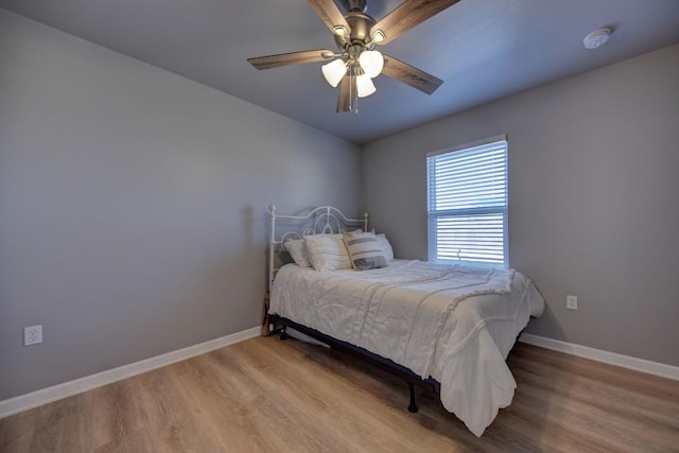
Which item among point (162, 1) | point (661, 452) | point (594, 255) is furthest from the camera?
point (594, 255)

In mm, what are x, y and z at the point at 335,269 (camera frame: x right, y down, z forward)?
(-37, 432, 2670)

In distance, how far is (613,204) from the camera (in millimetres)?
2191

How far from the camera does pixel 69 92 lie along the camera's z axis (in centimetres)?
186

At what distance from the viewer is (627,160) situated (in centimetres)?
214

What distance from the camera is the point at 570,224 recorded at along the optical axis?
94.1 inches

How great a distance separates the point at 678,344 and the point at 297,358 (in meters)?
2.86

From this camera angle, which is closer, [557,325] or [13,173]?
[13,173]

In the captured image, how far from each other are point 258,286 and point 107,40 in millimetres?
2340

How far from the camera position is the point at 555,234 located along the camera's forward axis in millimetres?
2465

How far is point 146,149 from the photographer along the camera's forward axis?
218 cm

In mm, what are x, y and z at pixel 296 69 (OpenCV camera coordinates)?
(-356, -1302, 2229)

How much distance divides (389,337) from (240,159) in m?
2.20

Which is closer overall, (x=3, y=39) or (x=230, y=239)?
(x=3, y=39)

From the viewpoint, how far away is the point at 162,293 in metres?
2.24

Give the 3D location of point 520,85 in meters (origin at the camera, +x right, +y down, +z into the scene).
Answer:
(1.68, -1.31, 2.50)

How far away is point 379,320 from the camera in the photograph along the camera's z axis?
181 centimetres

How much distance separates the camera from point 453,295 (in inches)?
62.9

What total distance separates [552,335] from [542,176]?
4.84 feet

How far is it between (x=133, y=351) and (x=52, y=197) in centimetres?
124

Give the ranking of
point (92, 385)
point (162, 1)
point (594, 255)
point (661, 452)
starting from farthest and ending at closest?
point (594, 255)
point (92, 385)
point (162, 1)
point (661, 452)

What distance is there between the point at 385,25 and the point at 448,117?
6.81ft
